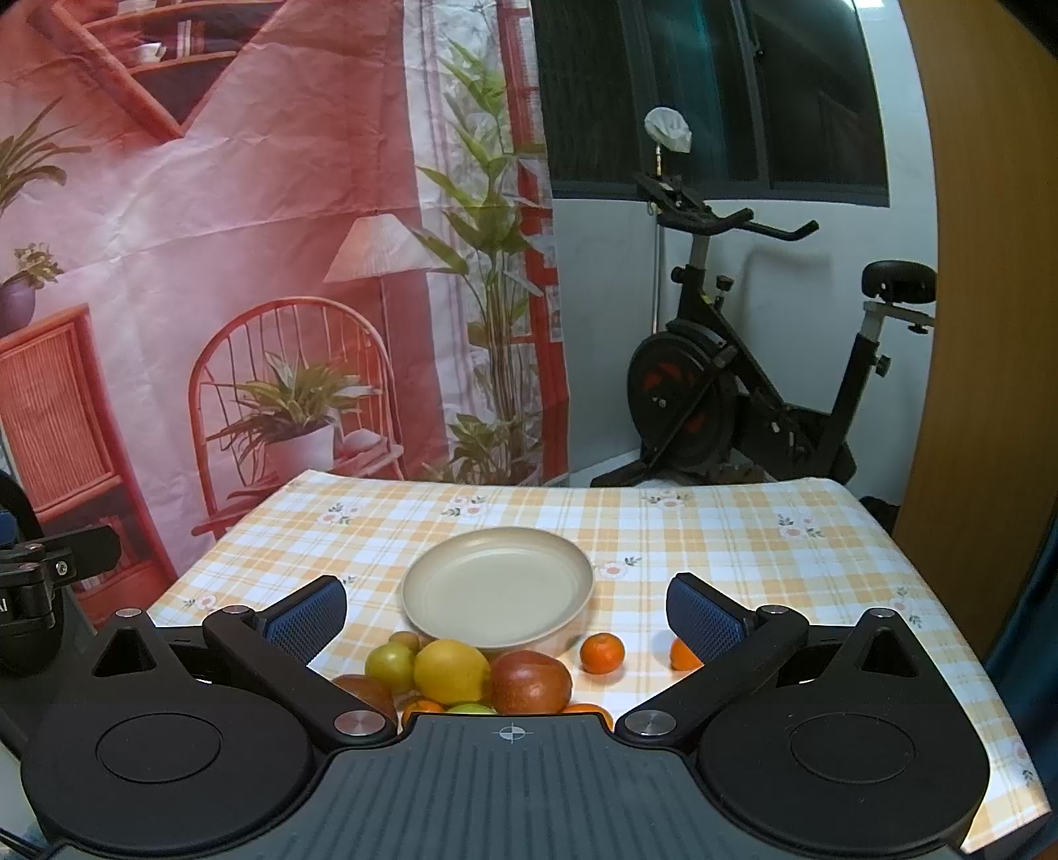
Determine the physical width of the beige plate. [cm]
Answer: The beige plate measures 20 cm across.
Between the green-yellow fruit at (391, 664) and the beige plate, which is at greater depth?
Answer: Given the green-yellow fruit at (391, 664) and the beige plate, the farther one from the lens is the beige plate.
